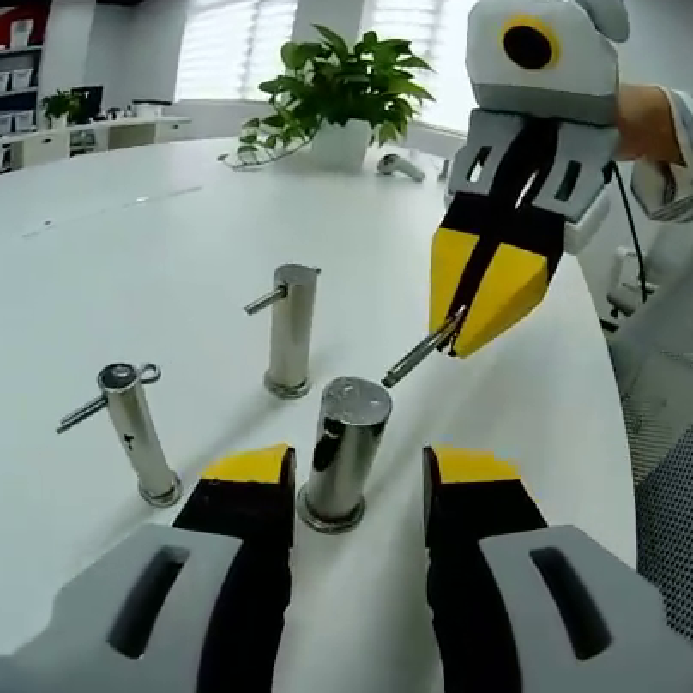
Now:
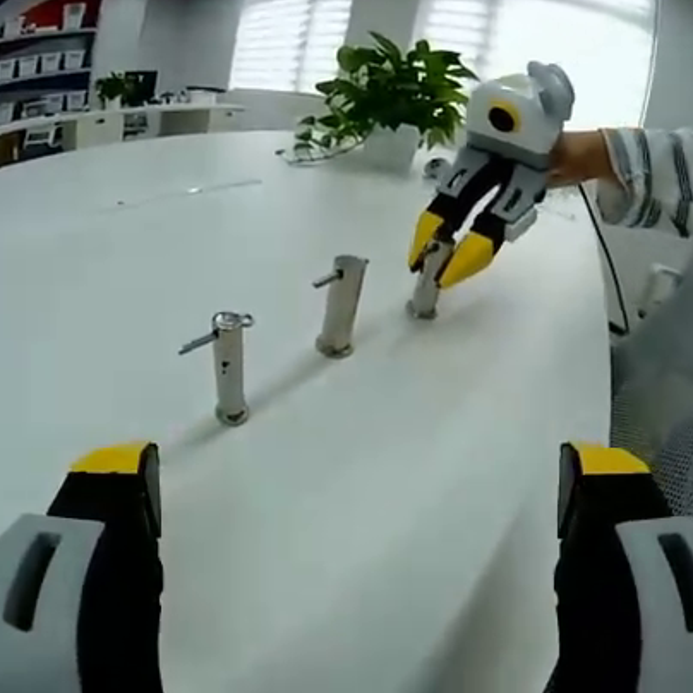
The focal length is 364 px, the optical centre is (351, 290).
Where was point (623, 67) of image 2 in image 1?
hidden
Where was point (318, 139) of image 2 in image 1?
[263, 141]
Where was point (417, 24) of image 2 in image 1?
[363, 24]
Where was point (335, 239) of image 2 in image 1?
[282, 248]
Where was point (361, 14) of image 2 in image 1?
[306, 17]
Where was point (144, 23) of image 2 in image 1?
[91, 37]
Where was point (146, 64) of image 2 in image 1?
[92, 80]
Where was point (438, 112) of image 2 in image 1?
[389, 105]
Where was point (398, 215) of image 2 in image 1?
[353, 218]
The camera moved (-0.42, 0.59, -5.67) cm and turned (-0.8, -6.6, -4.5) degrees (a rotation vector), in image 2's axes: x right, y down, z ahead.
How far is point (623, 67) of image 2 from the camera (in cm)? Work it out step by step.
Same point in image 1: hidden, so can't triangulate
Depth by eye ≈ 148.4 cm
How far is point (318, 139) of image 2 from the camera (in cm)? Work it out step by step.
Same point in image 1: (263, 141)
Lens distortion: too large to triangulate
Depth by eye ≈ 75.3 cm
